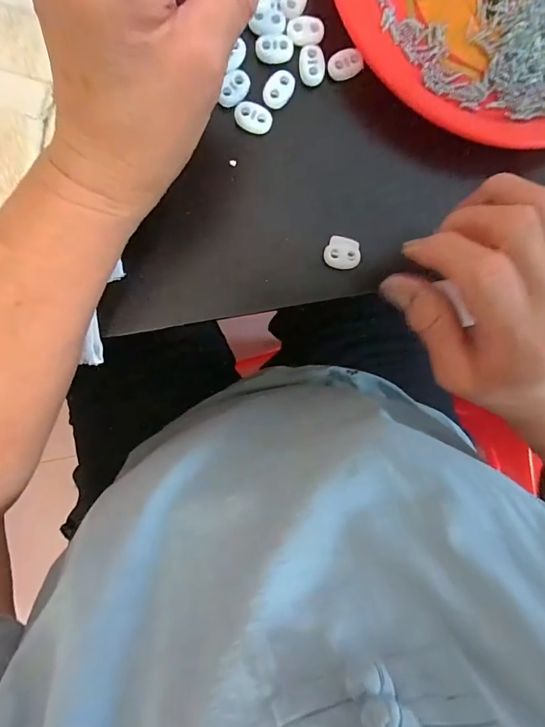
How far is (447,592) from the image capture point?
172mm

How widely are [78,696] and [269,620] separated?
2.78 inches

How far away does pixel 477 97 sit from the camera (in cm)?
25.5

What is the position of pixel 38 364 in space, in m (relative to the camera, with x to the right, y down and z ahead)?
(-0.112, 0.000, 0.196)

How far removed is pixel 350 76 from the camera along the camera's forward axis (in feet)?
0.821

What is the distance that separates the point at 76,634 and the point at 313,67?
311mm

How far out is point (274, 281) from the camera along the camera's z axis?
0.305 m

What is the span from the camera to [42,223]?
6.88 inches

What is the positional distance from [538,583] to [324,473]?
0.343 feet

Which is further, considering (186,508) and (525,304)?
(186,508)

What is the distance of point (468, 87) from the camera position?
0.255 meters

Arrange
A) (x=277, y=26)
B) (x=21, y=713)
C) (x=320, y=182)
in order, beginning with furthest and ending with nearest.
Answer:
(x=320, y=182) → (x=277, y=26) → (x=21, y=713)

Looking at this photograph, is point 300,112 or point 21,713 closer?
point 21,713

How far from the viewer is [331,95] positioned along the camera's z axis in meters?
0.258

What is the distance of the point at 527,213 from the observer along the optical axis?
0.176m

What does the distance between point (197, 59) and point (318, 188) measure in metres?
0.155

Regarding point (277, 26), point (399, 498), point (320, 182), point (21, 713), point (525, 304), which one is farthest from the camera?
point (320, 182)

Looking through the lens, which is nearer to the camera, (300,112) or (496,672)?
(496,672)

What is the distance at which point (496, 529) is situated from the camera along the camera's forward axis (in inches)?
7.85

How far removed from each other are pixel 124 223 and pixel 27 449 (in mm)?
133

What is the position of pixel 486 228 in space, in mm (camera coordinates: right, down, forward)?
(98, -62, 188)

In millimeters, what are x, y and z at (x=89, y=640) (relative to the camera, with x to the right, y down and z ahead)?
(-69, 105, 154)

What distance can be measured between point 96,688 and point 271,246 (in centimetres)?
26.0
